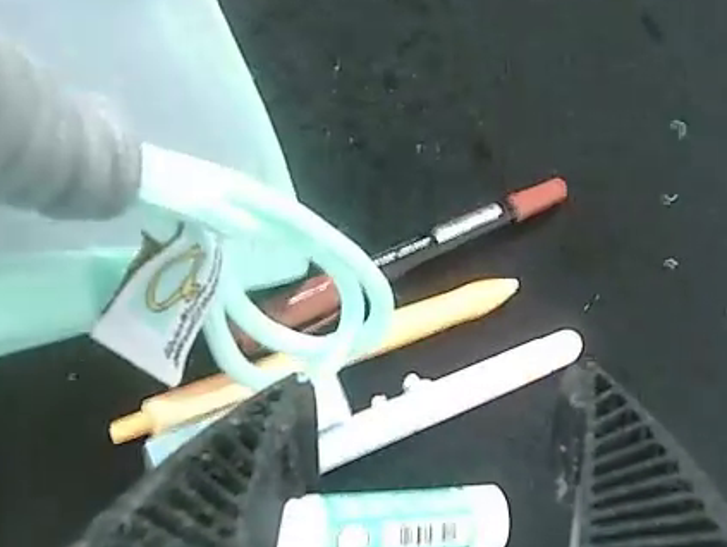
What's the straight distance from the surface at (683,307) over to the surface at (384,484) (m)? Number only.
0.147
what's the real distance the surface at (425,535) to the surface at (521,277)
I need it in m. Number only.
0.104
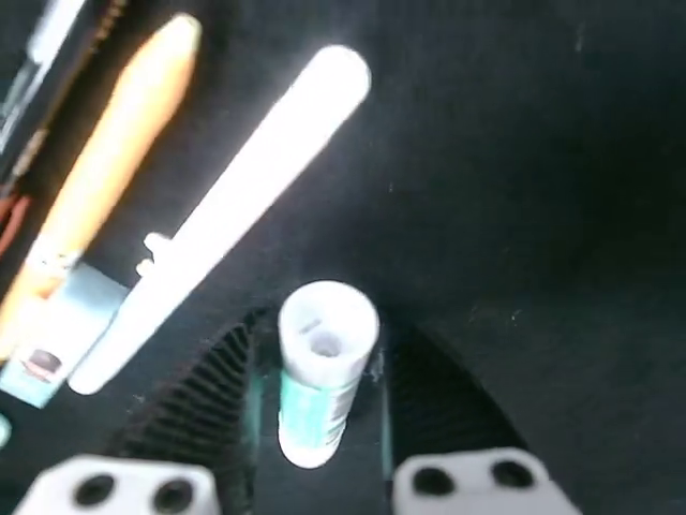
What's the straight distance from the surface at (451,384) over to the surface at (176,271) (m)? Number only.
0.073
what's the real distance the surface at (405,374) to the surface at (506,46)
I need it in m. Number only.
0.068
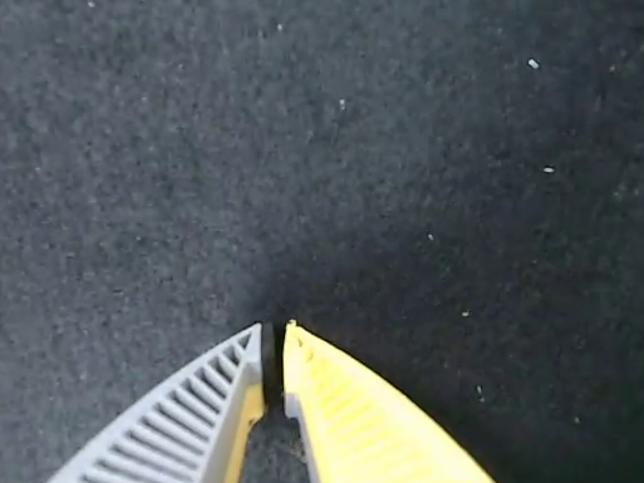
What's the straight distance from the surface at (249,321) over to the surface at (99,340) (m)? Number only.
0.035
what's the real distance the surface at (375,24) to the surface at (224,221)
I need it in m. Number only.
0.053
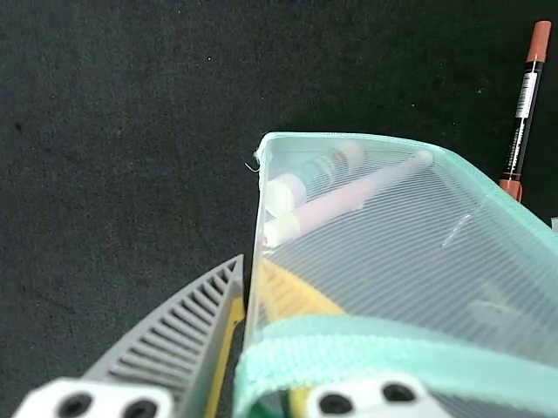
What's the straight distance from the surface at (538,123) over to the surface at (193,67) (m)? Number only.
0.209
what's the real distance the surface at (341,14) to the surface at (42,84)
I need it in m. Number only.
0.183
